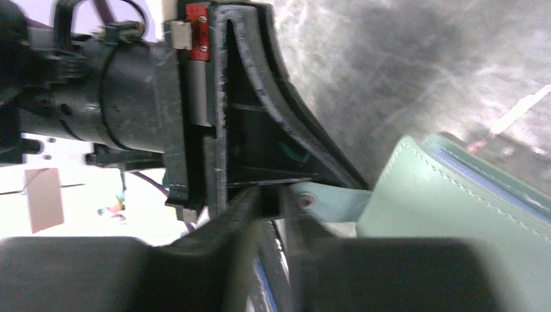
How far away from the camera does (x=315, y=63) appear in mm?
205

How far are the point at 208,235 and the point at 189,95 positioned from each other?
0.064m

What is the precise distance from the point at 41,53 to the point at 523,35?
195 mm

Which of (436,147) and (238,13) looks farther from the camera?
(436,147)

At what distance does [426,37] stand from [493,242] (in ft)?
0.303

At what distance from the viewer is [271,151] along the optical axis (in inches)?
5.35

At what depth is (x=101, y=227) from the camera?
2.618 m

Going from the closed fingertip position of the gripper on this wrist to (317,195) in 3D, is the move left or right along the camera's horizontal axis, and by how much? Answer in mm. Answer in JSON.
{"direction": "right", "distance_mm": 24}

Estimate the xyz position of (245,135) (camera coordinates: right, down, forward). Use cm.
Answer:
(-1.6, -0.9, 13.2)

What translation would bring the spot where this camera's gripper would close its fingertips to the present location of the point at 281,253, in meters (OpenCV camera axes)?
(0.006, 0.077, 0.124)

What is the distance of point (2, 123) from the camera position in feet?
0.452

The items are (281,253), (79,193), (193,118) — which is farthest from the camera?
(79,193)

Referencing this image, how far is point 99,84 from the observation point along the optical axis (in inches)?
4.92

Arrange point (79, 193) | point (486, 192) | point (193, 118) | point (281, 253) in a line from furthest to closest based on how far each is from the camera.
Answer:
point (79, 193) > point (281, 253) > point (193, 118) > point (486, 192)

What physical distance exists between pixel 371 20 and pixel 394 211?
0.347 ft

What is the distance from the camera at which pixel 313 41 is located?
0.205 meters

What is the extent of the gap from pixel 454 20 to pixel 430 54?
0.62 inches

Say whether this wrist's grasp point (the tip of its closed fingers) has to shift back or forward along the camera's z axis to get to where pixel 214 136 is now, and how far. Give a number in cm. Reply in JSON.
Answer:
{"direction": "back", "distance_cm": 2.5}

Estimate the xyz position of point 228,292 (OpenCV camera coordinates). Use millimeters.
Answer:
(-12, 31, 63)

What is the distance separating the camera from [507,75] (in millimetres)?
105

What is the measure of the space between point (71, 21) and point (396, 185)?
0.168 m

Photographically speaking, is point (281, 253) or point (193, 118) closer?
point (193, 118)

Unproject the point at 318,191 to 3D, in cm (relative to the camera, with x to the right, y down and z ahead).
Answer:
(1.9, 1.8, 14.1)

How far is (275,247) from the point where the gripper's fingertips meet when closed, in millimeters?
152

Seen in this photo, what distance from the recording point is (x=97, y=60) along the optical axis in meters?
0.127

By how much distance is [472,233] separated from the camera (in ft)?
0.340

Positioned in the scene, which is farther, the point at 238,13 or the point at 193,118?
the point at 193,118
